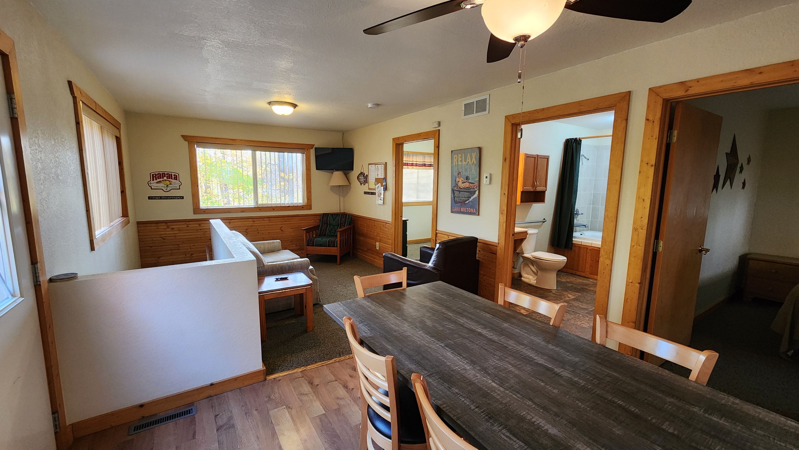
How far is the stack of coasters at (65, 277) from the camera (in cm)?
168.9
